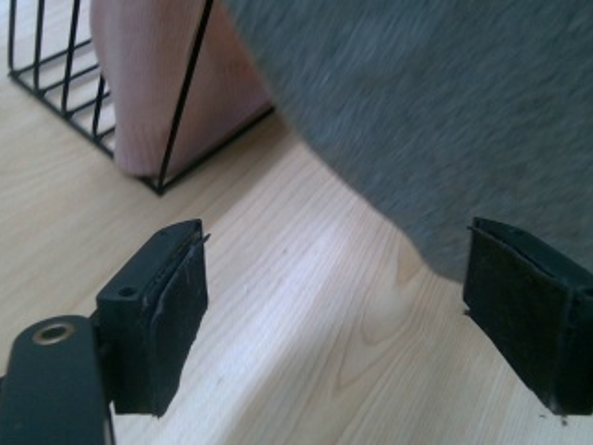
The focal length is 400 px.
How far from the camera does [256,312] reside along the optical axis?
210 mm

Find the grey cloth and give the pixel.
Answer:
[493,121]

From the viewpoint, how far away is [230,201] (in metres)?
0.249

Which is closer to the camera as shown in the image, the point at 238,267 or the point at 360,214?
the point at 238,267

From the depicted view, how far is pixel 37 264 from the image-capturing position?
0.209 meters

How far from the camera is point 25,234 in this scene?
8.57 inches

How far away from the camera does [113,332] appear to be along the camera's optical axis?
68 mm

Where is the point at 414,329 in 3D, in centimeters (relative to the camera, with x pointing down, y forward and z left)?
(5.8, 21.7, -6.4)

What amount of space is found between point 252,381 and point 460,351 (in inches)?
4.35

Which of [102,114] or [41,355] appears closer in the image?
[41,355]

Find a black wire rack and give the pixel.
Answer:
[62,84]

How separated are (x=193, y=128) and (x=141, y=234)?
0.231 feet

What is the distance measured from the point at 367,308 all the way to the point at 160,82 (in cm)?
16.0

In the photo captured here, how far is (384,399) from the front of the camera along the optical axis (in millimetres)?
194

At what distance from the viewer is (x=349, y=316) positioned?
21.7cm

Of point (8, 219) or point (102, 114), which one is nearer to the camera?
point (8, 219)

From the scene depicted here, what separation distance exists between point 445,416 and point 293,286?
9.8 centimetres

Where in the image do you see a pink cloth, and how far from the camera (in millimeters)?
(154,84), 199 millimeters

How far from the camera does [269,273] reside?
0.225 m

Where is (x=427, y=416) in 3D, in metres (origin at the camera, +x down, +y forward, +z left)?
(0.093, 0.193, -0.063)
